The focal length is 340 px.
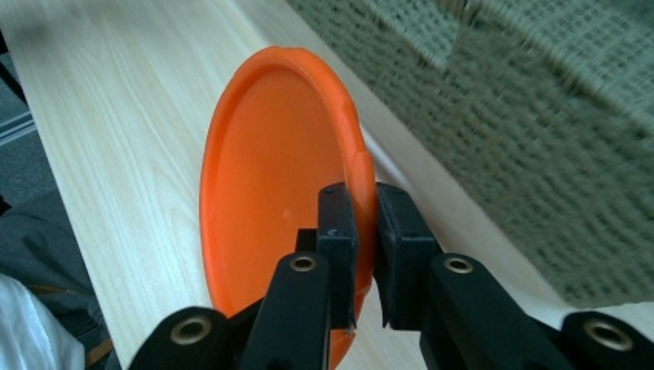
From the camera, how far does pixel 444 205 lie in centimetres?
23.6

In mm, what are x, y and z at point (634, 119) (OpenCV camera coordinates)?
(112, -24, 121)

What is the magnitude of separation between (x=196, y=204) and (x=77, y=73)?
0.191m

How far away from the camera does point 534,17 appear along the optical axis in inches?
11.73

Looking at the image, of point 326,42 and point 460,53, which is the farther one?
point 326,42

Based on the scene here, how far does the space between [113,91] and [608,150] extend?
0.353m

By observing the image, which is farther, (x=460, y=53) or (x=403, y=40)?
(x=403, y=40)

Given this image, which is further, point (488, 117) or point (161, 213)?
point (161, 213)

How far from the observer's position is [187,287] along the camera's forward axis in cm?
22.4

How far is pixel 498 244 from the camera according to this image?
0.732 feet

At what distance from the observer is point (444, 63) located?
0.625 feet

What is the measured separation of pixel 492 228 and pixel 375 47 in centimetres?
15.2

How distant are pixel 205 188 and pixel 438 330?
0.651 ft

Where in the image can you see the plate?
(270, 162)

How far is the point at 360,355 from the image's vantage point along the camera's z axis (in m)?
0.201

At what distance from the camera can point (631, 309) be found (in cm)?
20.3

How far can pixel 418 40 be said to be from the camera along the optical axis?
0.204 m

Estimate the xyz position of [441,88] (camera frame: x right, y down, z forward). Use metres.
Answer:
(0.070, -0.059, 0.204)
